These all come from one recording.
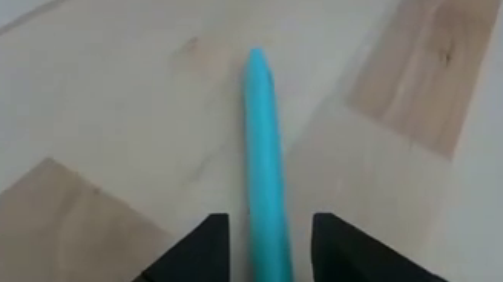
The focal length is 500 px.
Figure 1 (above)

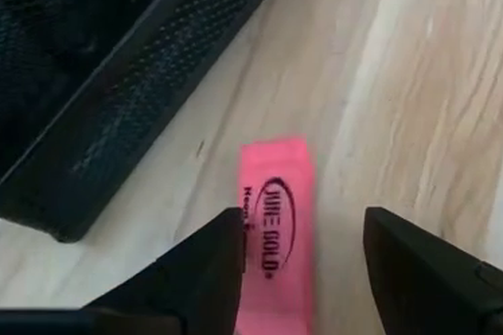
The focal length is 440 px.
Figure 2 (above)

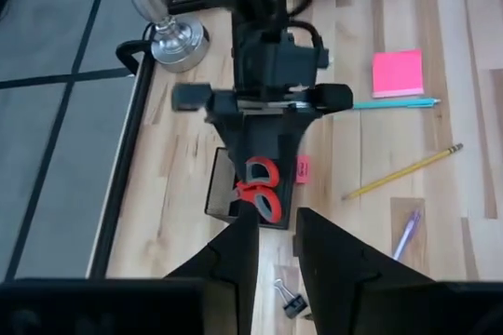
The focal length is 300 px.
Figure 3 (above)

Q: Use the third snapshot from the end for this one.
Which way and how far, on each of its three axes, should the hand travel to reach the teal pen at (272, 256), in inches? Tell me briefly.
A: 0.0 in left, 0.2 in down and 0.1 in forward.
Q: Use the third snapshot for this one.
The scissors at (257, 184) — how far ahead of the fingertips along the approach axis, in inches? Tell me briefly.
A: Approximately 8.0 in.
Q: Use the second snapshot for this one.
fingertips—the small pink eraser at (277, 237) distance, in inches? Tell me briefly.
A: I'd put it at 0.3 in.
